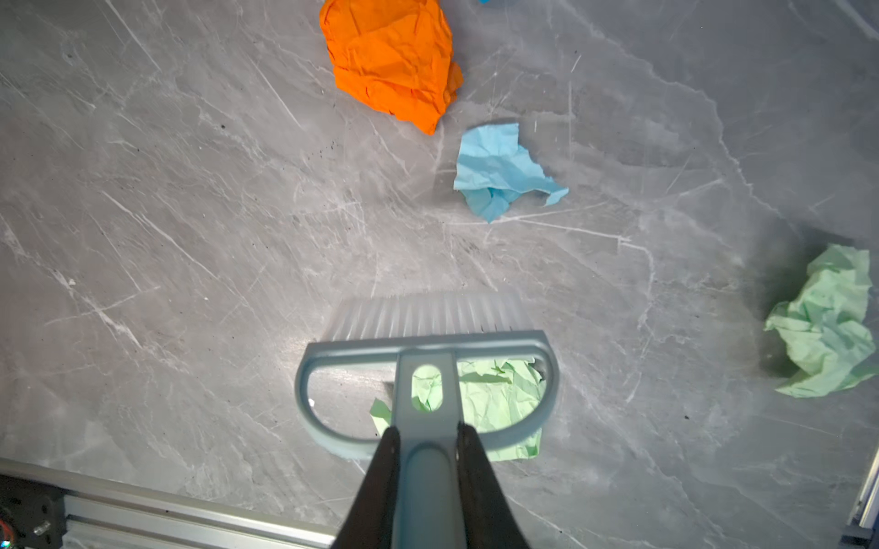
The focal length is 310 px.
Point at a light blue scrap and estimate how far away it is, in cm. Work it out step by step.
Location: (499, 172)
Endpoints: (466, 201), (528, 153)
Apparent size = √((528 − 466)² + (201 − 153)²) = 78 px
True size ≈ 5.4 cm
Distance = focal length × true size ÷ apparent size = 310 × 5.4 ÷ 78 = 21.5 cm
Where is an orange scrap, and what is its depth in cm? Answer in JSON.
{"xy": [389, 39], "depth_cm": 20.8}
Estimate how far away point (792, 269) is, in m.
0.23
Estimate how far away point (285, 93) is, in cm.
24.5
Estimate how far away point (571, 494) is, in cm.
27.1
